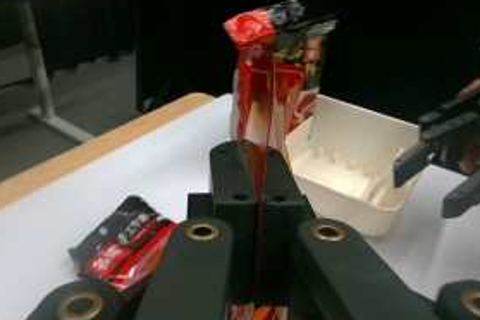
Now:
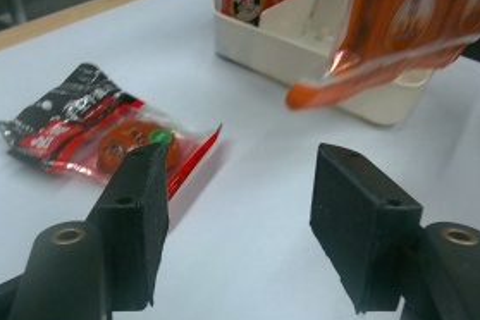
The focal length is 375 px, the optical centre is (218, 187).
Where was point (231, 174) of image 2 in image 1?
hidden
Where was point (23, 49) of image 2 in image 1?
[78, 176]
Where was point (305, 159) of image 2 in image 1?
hidden
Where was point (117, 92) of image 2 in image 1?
[157, 216]
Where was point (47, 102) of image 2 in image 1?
[103, 228]
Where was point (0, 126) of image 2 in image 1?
[70, 252]
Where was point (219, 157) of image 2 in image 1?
hidden
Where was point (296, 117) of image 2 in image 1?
hidden
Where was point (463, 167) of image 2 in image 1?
[440, 272]
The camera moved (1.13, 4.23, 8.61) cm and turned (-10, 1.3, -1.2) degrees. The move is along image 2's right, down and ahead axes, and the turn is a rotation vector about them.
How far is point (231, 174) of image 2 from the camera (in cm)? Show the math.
Match in image 1: hidden, so can't triangulate
Depth ≈ 29.7 cm
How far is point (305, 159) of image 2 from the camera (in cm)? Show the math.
Match in image 1: hidden, so can't triangulate
Depth ≈ 31.8 cm
